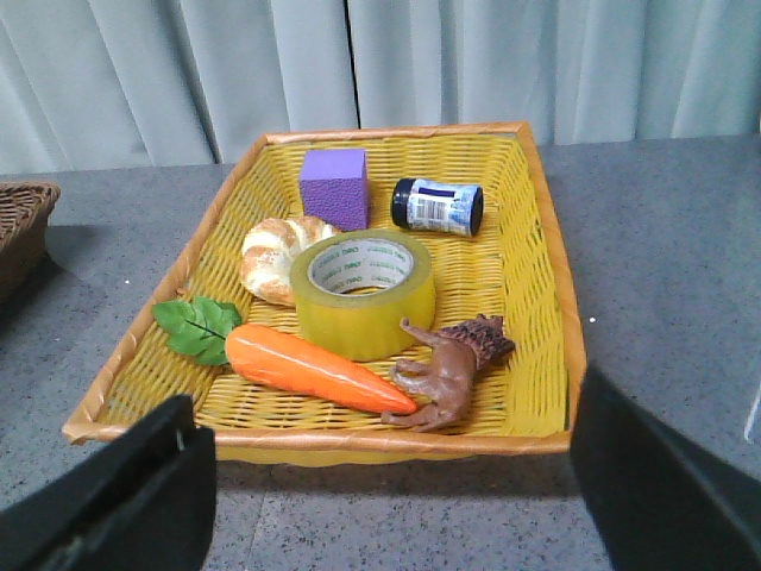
- gap fingertips the brown toy animal: 28.4 centimetres
- claw tip to the croissant distance: 39.5 centimetres
- claw tip to the purple block distance: 44.2 centimetres
- L/R of the tape w.r.t. gripper: left
